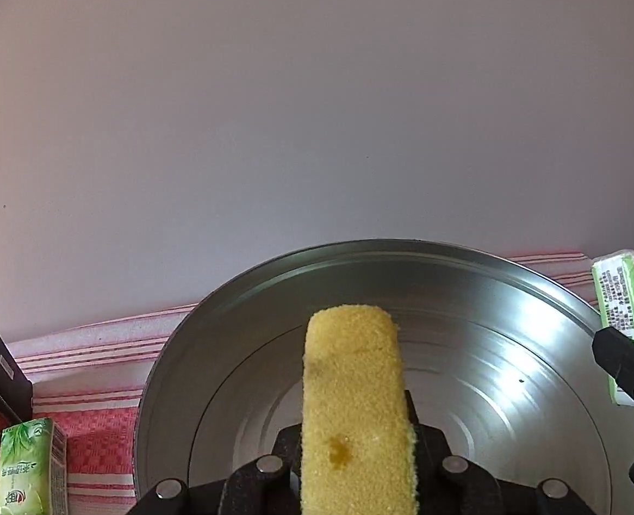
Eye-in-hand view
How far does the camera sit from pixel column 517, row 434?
Roughly 5.9 inches.
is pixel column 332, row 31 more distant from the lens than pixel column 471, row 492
Yep.
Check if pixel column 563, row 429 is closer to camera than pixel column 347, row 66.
Yep.
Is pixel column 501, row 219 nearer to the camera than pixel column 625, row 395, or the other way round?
Pixel column 625, row 395.
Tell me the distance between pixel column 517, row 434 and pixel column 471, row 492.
Roughly 5.4 inches.
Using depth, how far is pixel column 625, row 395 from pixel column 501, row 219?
Roughly 11.0 inches.
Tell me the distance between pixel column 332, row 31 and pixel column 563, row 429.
Roughly 12.7 inches.
